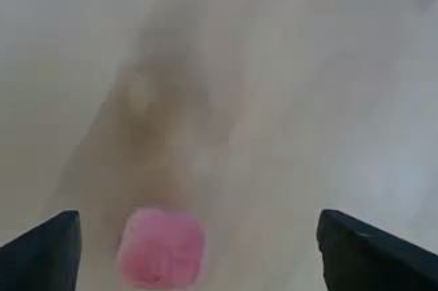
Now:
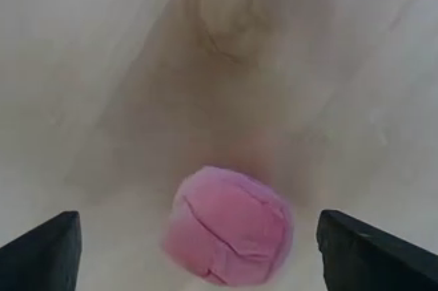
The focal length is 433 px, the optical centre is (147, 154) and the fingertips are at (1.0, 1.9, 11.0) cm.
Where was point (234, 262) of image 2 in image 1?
[175, 268]
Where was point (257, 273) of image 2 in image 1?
[188, 273]
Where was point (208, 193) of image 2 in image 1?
[152, 223]
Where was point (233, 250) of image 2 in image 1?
[173, 260]
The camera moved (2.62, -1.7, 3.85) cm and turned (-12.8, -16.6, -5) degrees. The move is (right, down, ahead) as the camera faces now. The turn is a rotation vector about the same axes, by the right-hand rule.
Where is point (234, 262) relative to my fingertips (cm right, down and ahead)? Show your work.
In image 1: (175, 268)
Lens distortion: small
Without the rotation = (175, 268) rotated by (12.8, 16.6, 5) degrees = (298, 180)
Disparity in y = 180 - 262 = -82 px
Pixels from centre = 180 - 154 = 26 px
Depth = (focal length × move down - pixels from centre × move ahead) / disparity = (433 × (-1.7) - 26 × 3.85) / (-82) = (-736.1 - 100.1) / (-82) = -836.2 / (-82) = 10.2 cm
Right of the camera = (x - centre x) × depth / focal length = (234 - 147) × 10.2 / 433 = 2.0 cm
Down from the camera = (y - centre y) × depth / focal length = (262 - 154) × 10.2 / 433 = 2.5 cm
From the fingertips = (right, down, depth) - fingertips = (2.0, 2.5, 10.2) - (1.0, 1.9, 11.0) = (1.0, 0.6, -0.8) cm
Between the fingers? yes
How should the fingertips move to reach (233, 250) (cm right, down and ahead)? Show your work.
In image 1: (173, 260)
Lens distortion: small
Without the rotation = (173, 260) rotated by (12.8, 16.6, 5) degrees = (297, 171)
Disparity in y = 171 - 250 = -79 px
Pixels from centre = 171 - 154 = 17 px
Depth = (focal length × move down - pixels from centre × move ahead) / disparity = (433 × (-1.7) - 17 × 3.85) / (-79) = (-736.1 - 65.45) / (-79) = -801.55 / (-79) = 10.1 cm
Right of the camera = (x - centre x) × depth / focal length = (233 - 147) × 10.1 / 433 = 2.0 cm
Down from the camera = (y - centre y) × depth / focal length = (250 - 154) × 10.1 / 433 = 2.2 cm
From the fingertips = (right, down, depth) - fingertips = (2.0, 2.2, 10.1) - (1.0, 1.9, 11.0) = (1.0, 0.3, -0.9) cm
Between the fingers? yes
